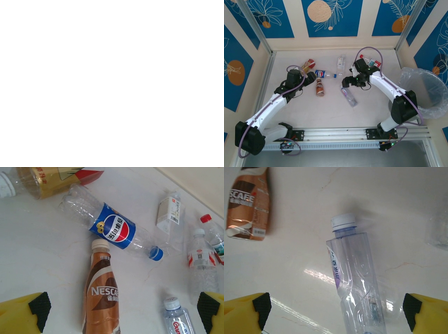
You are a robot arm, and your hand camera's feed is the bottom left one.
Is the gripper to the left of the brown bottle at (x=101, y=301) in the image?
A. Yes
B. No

B. No

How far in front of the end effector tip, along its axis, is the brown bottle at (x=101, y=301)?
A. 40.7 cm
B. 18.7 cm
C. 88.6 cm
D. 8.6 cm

D. 8.6 cm

